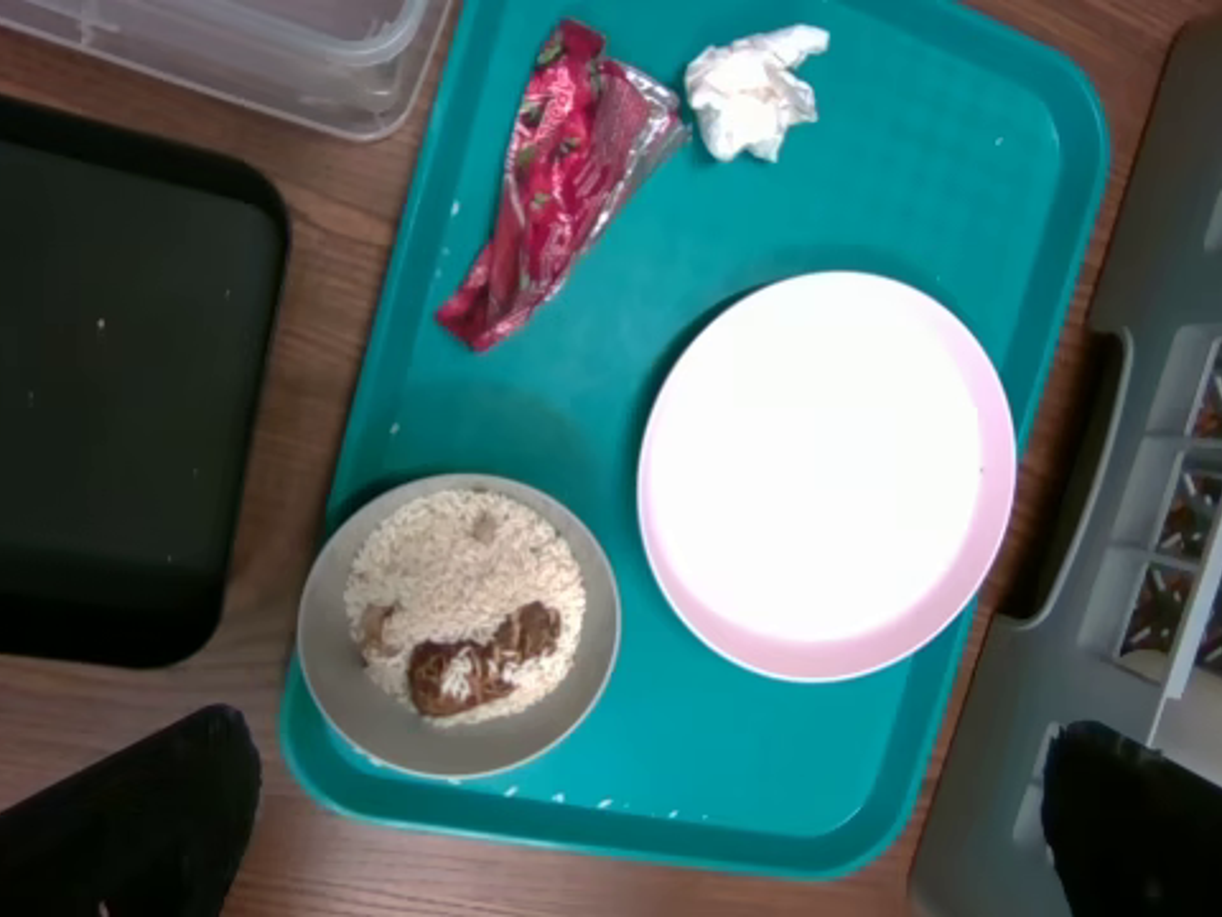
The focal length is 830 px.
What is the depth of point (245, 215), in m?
0.319
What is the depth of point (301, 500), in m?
0.338
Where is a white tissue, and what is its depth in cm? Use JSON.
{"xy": [749, 100], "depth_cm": 33.8}
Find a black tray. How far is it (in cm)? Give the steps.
Position in the image: (59, 245)
Edge pixels: (7, 652), (66, 115)
Size in the image = sqrt((66 - 7)**2 + (652 - 115)**2) = 540 px
Real size ~ 20.1 cm
Distance = focal length * real size / size in the image = 830 * 20.1 / 540 = 30.9 cm
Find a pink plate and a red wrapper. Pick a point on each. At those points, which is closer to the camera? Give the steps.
Pink plate: pixel (831, 429), depth ~ 38.7 cm
Red wrapper: pixel (596, 131), depth ~ 33.0 cm
Comparison: 33.0 < 38.7
Answer: red wrapper
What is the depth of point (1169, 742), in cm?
35.7
